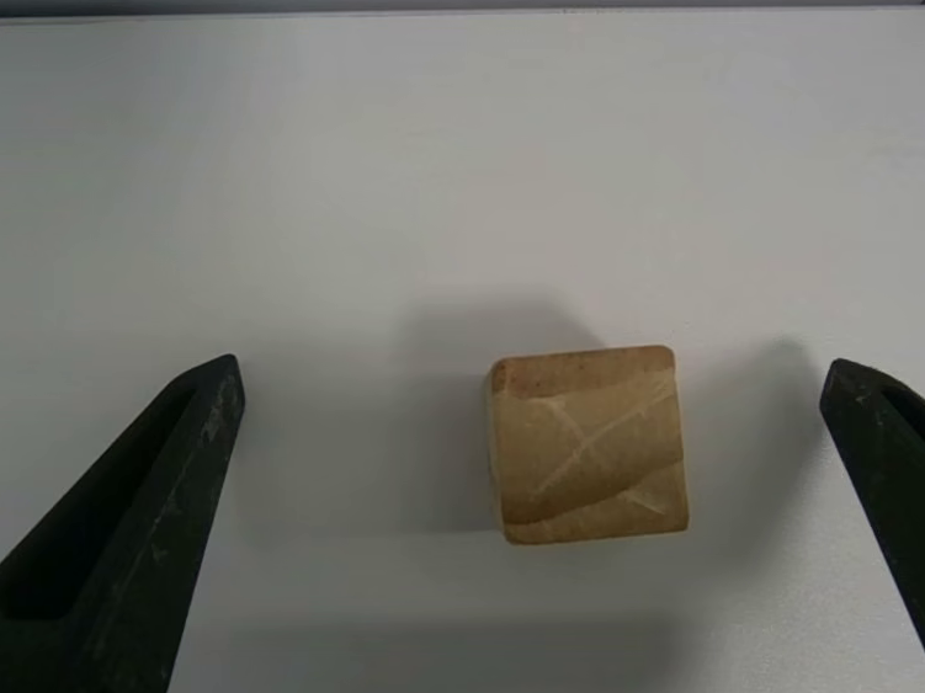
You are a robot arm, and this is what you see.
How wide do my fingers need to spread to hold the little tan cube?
Somewhere near 2.7 centimetres.
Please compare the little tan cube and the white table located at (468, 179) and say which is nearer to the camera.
That's the little tan cube.
